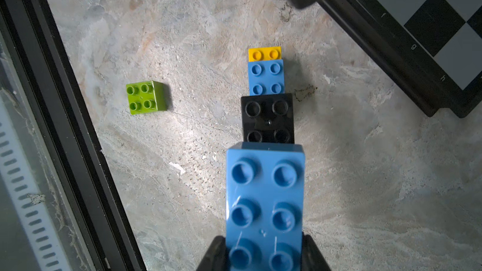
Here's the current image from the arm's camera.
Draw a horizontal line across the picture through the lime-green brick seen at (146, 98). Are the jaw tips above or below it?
In the picture, the jaw tips are below the lime-green brick seen at (146, 98).
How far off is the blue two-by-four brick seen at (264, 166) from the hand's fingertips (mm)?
Close to 43 millimeters.
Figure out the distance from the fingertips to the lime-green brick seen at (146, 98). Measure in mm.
202 millimeters from the fingertips.
